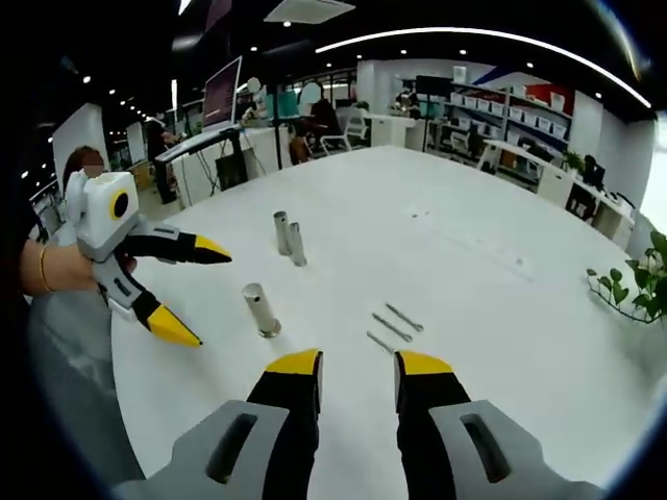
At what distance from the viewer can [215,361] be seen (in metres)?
0.18

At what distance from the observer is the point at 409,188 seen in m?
0.54

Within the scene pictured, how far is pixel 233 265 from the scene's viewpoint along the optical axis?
0.30 metres

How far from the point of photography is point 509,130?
316.2 centimetres

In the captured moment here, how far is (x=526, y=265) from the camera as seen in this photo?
298 millimetres

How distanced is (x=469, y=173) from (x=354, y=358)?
0.78m

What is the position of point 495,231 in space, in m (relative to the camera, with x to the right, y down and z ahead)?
(0.303, -0.046, 0.380)

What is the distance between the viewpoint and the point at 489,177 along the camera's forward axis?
689mm

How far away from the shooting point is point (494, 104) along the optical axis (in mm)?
3106

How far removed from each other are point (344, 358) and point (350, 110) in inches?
106.66

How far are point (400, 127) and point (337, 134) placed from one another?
59.47 inches

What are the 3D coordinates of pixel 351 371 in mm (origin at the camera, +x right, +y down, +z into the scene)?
(4, 110, 187)

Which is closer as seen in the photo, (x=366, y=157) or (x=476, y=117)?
(x=366, y=157)

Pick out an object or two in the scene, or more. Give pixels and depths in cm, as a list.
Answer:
- cotter pins (390, 326): 22.5 cm
- lone pin (260, 309): 19.0 cm

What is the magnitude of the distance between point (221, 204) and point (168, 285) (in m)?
0.28

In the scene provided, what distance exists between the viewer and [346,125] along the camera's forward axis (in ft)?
7.27

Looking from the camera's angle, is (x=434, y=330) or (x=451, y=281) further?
(x=451, y=281)

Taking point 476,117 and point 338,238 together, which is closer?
point 338,238
